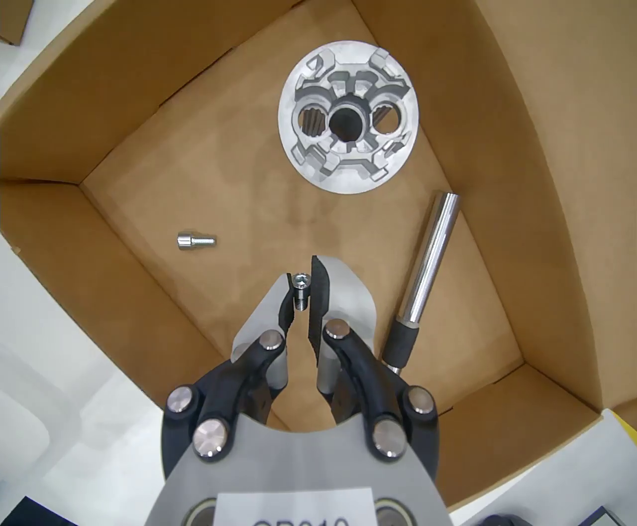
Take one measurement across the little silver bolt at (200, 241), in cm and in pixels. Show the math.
Physical size ≈ 2.6 cm
Edge pixels: (176, 241), (216, 241)
Size in pixels = 216 − 176 = 40 px
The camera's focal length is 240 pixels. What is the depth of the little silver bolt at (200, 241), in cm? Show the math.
Depth = focal length × physical size / size in pixels = 240 × 2.6 / 40 = 15.6 cm
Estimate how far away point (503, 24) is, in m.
0.08
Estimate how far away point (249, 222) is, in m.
0.16
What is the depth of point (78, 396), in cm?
18.9
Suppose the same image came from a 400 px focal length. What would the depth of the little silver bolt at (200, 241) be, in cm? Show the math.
Depth = focal length × physical size / size in pixels = 400 × 2.6 / 40 = 26.0 cm
